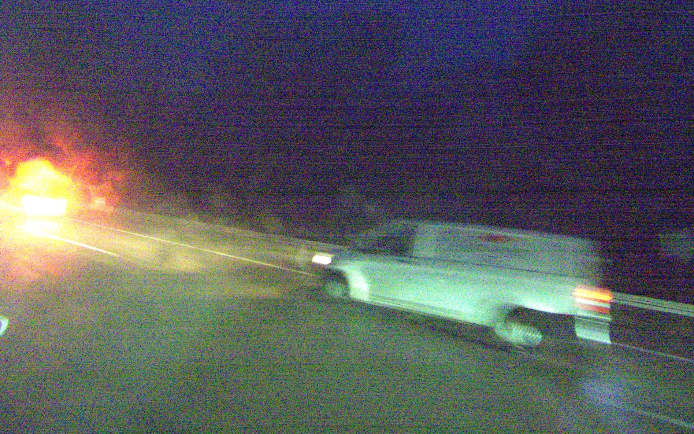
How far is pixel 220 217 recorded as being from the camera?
26.5 metres

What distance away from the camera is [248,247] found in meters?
17.6

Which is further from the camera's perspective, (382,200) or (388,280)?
(382,200)

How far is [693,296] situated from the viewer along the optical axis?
1332 centimetres

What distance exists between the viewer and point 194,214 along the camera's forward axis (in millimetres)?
27768

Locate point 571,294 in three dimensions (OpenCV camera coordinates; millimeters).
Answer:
(3185, 1060, 5096)

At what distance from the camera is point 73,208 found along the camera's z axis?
16831mm

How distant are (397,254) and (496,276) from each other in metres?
1.69

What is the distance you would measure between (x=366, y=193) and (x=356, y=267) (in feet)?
48.5

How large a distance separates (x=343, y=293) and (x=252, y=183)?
98.5 ft

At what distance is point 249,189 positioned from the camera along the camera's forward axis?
36.5 m

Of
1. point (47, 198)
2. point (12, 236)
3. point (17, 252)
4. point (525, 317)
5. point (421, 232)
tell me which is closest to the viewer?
point (525, 317)

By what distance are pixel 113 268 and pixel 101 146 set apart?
5993 cm

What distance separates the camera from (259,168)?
3678 centimetres

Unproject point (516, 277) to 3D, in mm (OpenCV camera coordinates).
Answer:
(2582, 882, 5460)

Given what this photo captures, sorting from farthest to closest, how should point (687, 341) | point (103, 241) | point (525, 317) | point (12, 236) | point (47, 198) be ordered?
point (47, 198)
point (103, 241)
point (12, 236)
point (687, 341)
point (525, 317)

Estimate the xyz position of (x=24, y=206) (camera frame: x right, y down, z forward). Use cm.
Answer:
(-1395, -45, 1567)

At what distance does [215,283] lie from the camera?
7.64m

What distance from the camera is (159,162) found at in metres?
36.5

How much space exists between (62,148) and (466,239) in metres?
51.8

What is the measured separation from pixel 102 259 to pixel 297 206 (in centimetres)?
2463

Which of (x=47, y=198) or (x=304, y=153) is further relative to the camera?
(x=304, y=153)

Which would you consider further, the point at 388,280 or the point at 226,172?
the point at 226,172
